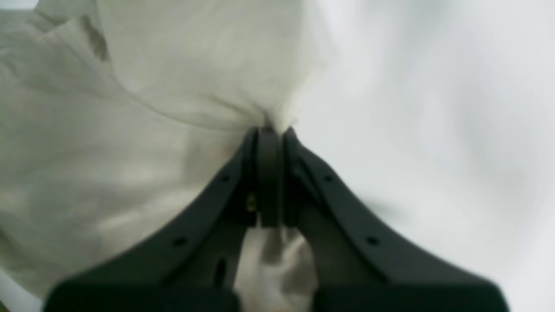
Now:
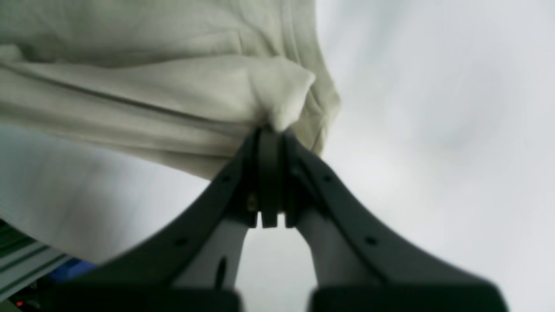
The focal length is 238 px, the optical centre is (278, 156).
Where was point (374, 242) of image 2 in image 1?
on the gripper
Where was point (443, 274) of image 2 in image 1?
on the gripper
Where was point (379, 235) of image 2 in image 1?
on the gripper
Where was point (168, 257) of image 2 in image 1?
on the gripper
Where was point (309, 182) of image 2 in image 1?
on the gripper
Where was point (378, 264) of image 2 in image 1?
on the gripper
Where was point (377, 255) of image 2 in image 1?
on the gripper
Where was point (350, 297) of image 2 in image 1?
on the gripper
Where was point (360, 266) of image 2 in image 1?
on the gripper
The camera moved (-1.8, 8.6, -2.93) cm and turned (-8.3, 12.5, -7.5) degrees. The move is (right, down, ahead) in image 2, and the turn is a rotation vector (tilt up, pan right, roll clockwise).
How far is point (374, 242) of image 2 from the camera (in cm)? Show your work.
In image 1: it moves with the camera, so can't triangulate
Depth ≈ 5.9 cm
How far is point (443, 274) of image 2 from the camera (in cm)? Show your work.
In image 1: it moves with the camera, so can't triangulate
Depth ≈ 4.9 cm
